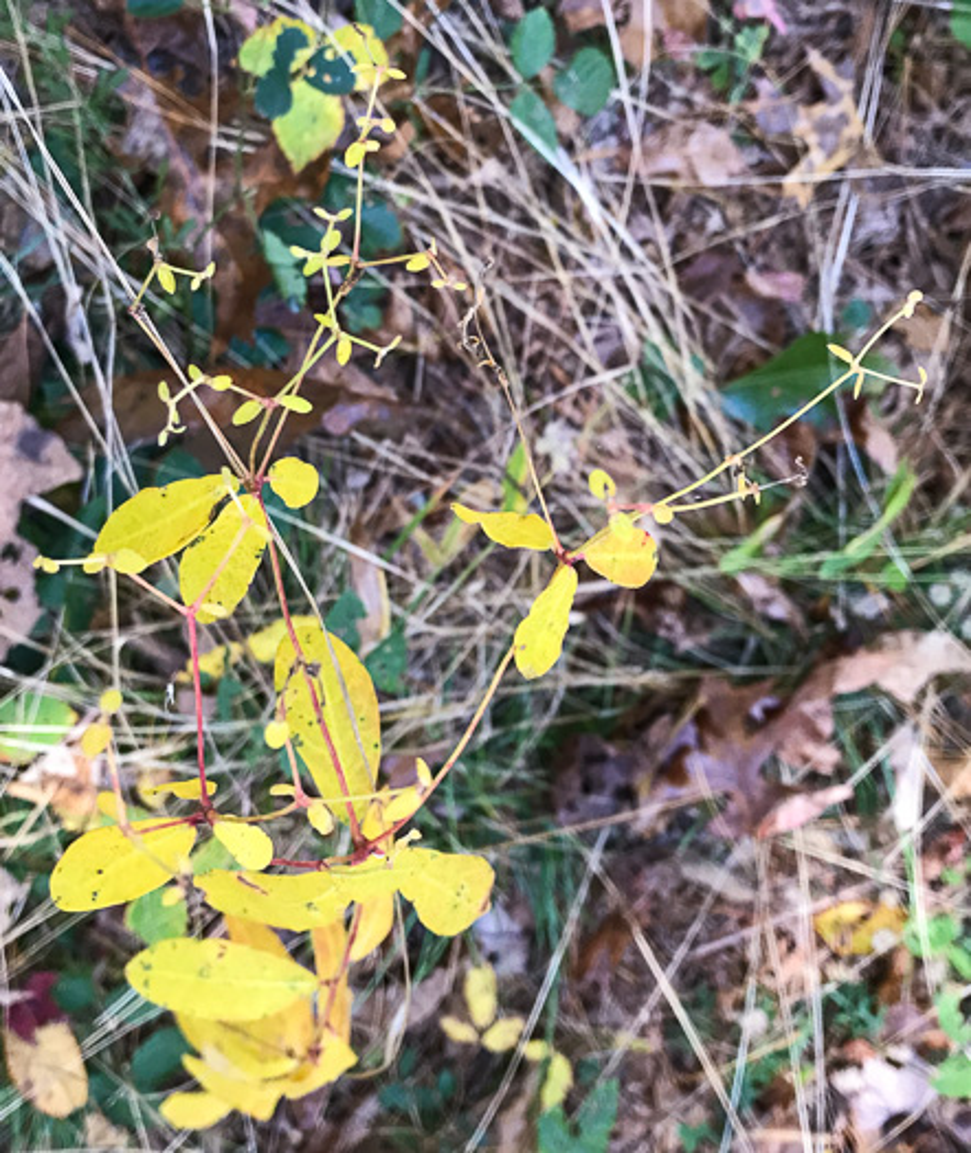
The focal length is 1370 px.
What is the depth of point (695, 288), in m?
0.456
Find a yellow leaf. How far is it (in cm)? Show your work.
Pixel: (337, 712)
Edge pixels: (306, 627), (361, 813)
Apparent size = √((361 − 306)² + (813 − 627)²) = 194 px
True size ≈ 5.0 cm
Depth = focal length × true size / apparent size = 1370 × 5.0 / 194 = 35.3 cm
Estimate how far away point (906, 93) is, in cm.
45.8
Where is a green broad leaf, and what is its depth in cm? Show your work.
Pixel: (785, 385)
Edge pixels: (730, 416), (833, 359)
Apparent size = √((833 − 730)² + (416 − 359)²) = 118 px
True size ≈ 3.8 cm
Depth = focal length × true size / apparent size = 1370 × 3.8 / 118 = 44.1 cm
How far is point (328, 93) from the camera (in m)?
0.403
